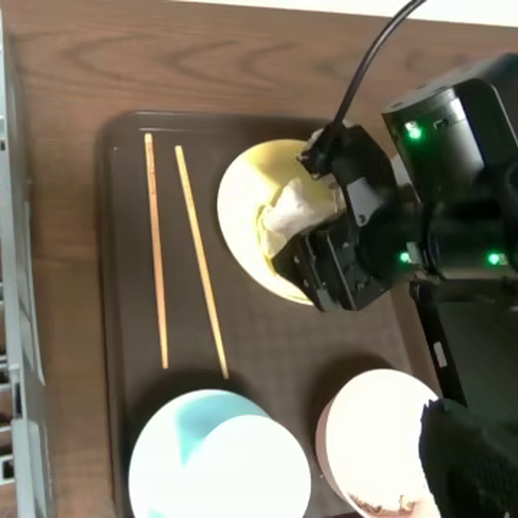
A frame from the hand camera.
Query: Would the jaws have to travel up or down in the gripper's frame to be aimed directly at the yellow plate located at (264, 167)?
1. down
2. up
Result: 1.
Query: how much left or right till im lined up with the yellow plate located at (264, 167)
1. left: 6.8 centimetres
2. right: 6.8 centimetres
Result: 2.
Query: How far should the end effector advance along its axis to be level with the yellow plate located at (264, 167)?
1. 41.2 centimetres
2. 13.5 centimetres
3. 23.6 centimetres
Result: 1.
